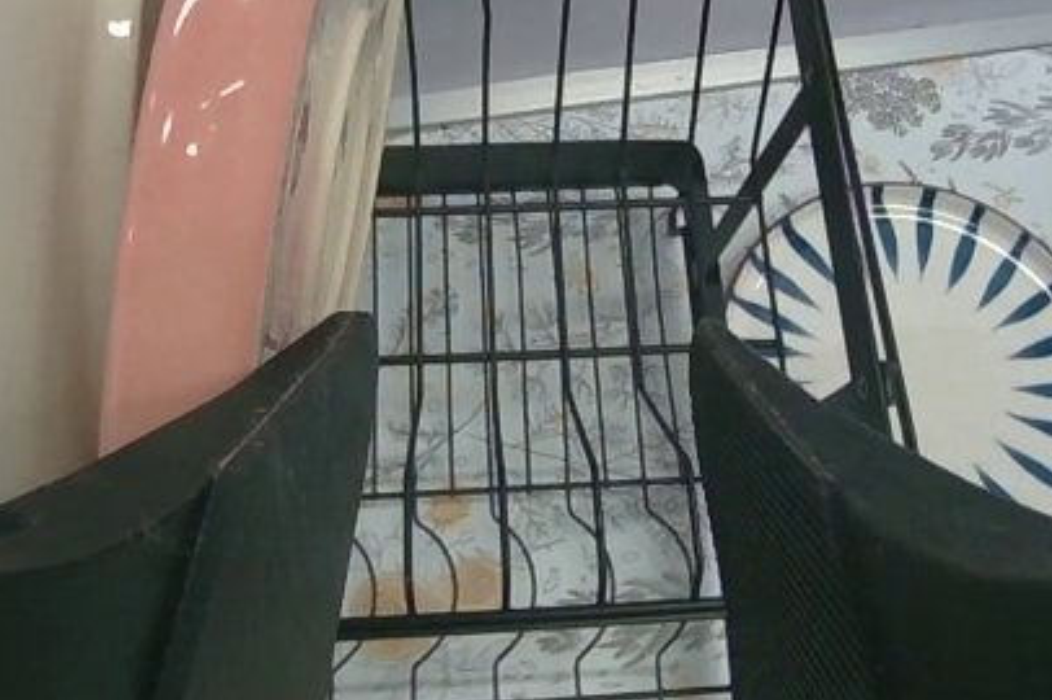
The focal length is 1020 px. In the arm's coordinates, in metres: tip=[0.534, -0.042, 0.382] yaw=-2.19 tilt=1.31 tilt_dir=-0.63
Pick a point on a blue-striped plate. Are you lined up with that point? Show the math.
Blue-striped plate: pixel (1011, 374)
Going straight down, the gripper lands at: (489, 573)
Error right in the picture ≈ 0.261 m
Error up in the picture ≈ 0.096 m
Picture right, in the arm's axes = (cos(yaw), sin(yaw)) = (cos(-2.19), sin(-2.19)) = (-0.580, -0.814)
Picture up, in the arm's axes = (-sin(yaw), cos(yaw)) = (0.814, -0.580)
Move = error right × picture right + error up × picture up = 0.261 × (-0.580, -0.814) + 0.096 × (0.814, -0.580) = (-0.073, -0.268) m
Target = tip + move = (0.534, -0.042) + (-0.073, -0.268) = (0.461, -0.310) m
Distance to move = √((-0.073)² + (-0.268)²) = 0.278 m
Lined up (within 0.02 m)? 0.278 ≥ 0.02, so no
